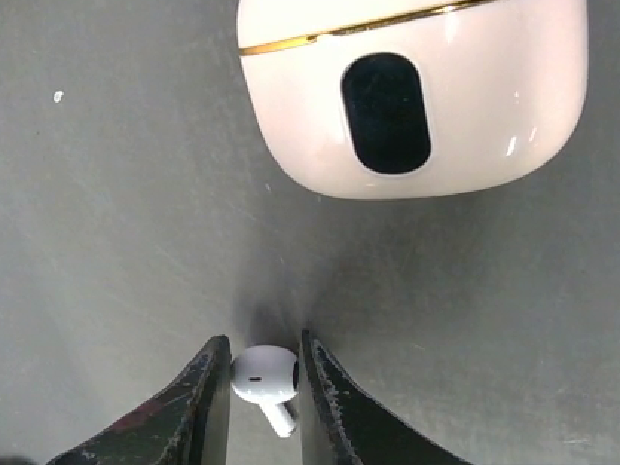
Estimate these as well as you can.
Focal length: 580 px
What's the depth of point x=118, y=324 in this frame? Use a full sentence. Relative to the camera, point x=118, y=324 sits at a depth of 17.8 cm.
Say which is nearer to the lens: point x=79, y=263 or point x=442, y=381. Use a full sentence. In the comparison between point x=79, y=263 and point x=442, y=381, the closer to the camera is point x=442, y=381.
Is point x=472, y=0 more distant from the camera than 4 cm? yes
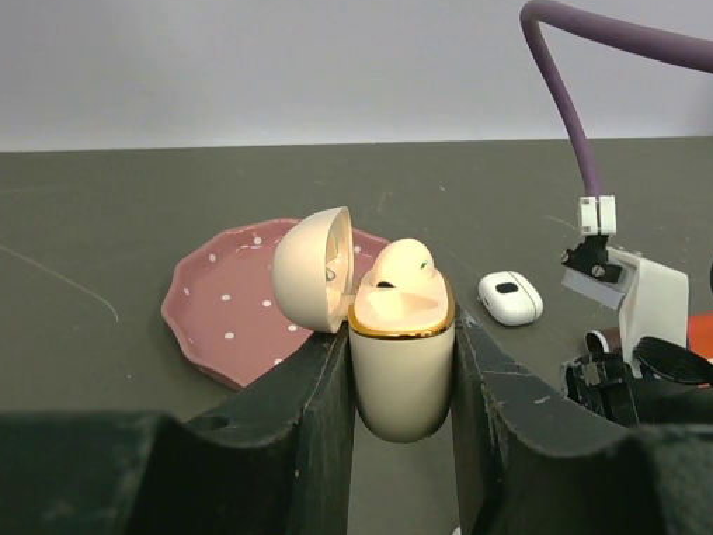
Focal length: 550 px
What's the depth of point x=319, y=441 in this frame? Use a full sentence. Relative to the camera, point x=319, y=441 sits at a depth of 7.7 cm.
Say which is nearer to the lens: point x=441, y=13 or point x=580, y=351. Use a full sentence. In the comparison between point x=441, y=13 and point x=580, y=351, the closer to the camera is point x=580, y=351.
Is point x=397, y=65 more distant from the camera than 50 cm? yes
